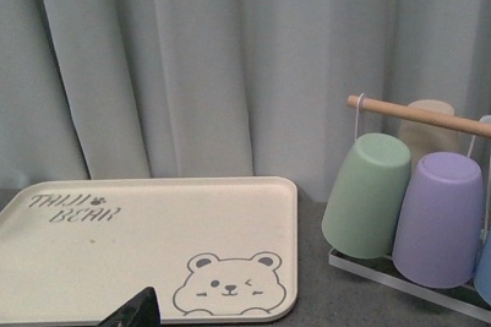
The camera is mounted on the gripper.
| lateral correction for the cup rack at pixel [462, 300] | right |
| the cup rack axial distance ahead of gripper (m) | 0.285 |
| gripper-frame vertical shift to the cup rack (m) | 0.264 down |
